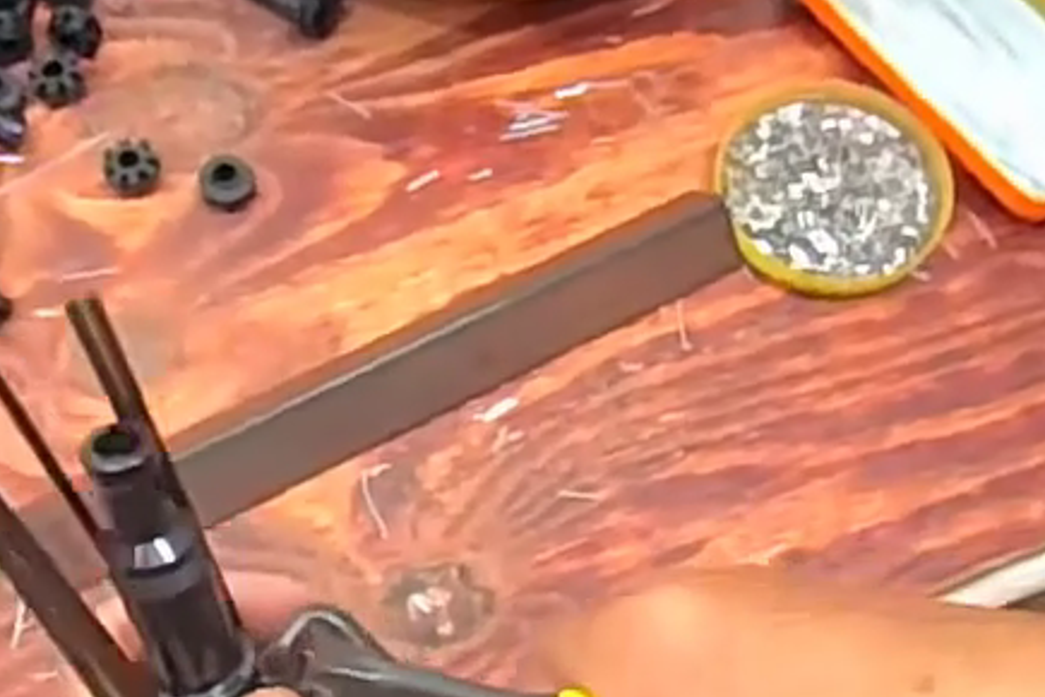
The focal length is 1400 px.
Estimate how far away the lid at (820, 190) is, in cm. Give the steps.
Opposite edges: (714, 190), (955, 190)
Actual span ~ 8.7 cm
Apparent span = 955 - 714 = 241 px
Depth = focal length * actual span / apparent span = 1400 * 8.7 / 241 = 50.5 cm
